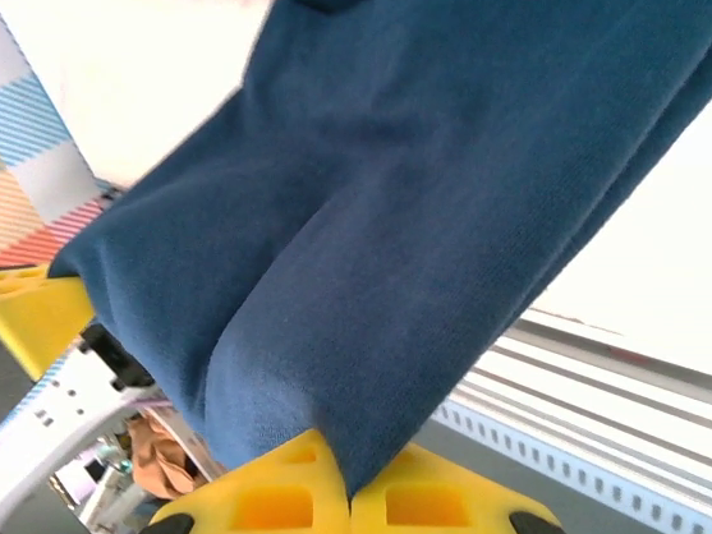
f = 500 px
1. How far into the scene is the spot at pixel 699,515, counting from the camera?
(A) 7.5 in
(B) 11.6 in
B
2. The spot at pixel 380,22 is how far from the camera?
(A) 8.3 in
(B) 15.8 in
A
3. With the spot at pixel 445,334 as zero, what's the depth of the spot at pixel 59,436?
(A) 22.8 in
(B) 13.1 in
B
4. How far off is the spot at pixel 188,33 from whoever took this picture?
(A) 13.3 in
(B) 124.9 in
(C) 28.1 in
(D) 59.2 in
A
